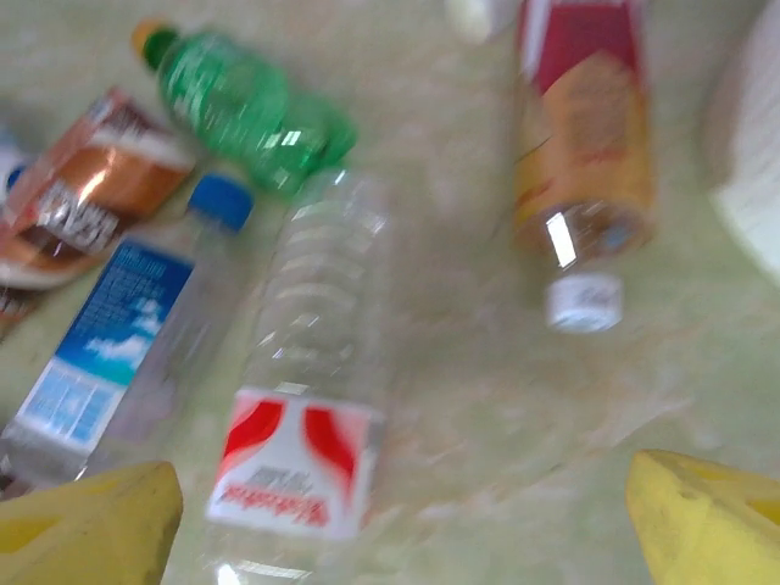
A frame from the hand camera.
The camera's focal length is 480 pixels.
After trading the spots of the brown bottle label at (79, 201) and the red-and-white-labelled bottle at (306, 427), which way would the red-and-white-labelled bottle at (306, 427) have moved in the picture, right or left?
left
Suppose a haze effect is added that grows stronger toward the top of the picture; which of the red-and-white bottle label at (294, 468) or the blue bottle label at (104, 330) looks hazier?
the blue bottle label
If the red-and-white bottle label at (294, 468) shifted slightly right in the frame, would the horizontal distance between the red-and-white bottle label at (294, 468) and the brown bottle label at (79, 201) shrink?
no
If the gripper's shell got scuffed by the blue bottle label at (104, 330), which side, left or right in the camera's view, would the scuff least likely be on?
right
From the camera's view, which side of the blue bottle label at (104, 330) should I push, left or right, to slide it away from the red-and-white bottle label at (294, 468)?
right
